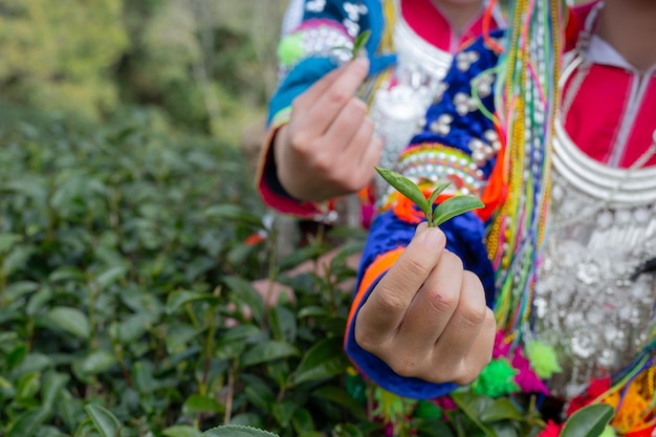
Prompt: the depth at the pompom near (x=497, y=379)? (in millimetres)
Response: 820 mm.

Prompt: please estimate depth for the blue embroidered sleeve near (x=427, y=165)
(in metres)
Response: 0.828 m.

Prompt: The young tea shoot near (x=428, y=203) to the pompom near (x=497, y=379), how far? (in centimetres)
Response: 24.4 cm.

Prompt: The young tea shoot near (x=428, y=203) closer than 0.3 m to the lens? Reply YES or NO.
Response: NO.

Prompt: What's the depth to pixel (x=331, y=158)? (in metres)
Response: 0.873 m.

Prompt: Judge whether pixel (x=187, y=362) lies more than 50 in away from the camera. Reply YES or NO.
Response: NO.

